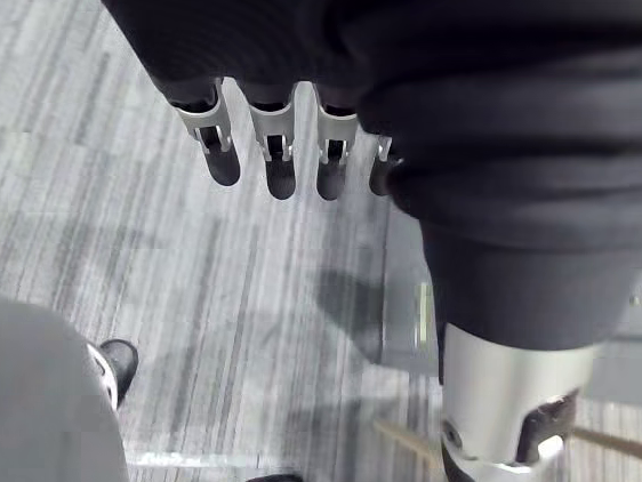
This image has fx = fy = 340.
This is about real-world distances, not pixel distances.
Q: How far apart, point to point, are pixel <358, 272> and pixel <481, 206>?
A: 25.2 inches.
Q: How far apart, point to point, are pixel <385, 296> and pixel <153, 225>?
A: 17.3 inches.
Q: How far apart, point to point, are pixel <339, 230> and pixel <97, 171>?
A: 16.6 inches.
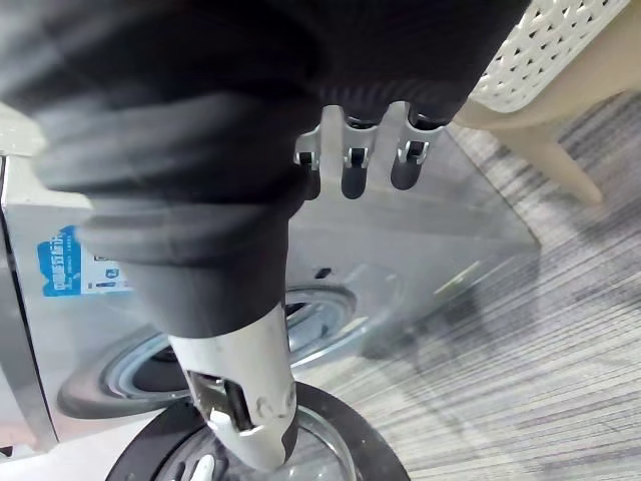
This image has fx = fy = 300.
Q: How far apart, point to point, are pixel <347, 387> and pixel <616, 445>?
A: 25.0 inches.
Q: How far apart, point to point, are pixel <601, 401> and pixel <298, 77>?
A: 28.1 inches.
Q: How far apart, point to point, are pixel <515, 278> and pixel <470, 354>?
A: 7.7 inches.
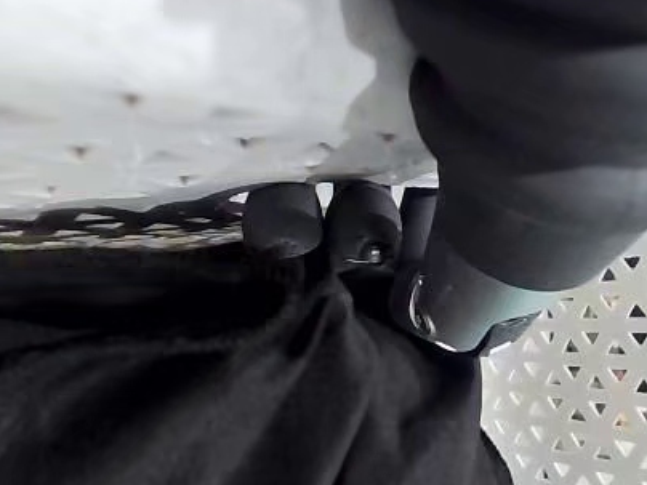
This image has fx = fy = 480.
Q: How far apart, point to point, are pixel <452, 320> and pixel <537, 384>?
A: 6.3 inches.
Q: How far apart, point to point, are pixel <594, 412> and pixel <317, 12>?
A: 8.3 inches.
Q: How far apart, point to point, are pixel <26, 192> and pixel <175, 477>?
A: 2.3 inches.
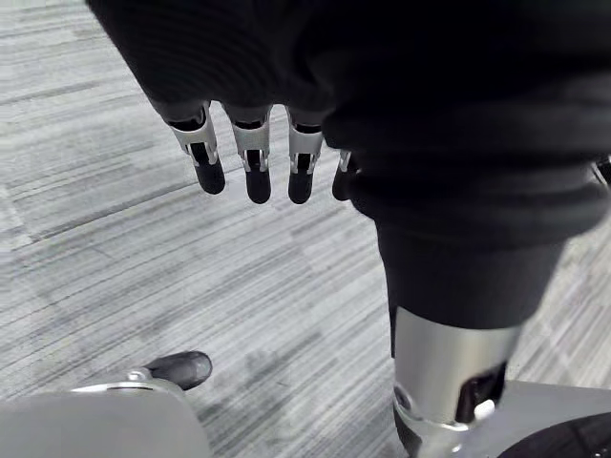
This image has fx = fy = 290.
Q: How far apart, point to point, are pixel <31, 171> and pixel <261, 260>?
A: 18.5 inches.
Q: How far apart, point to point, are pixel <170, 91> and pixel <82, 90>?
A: 30.9 inches.
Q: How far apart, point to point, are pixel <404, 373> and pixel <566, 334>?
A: 49.2 inches.
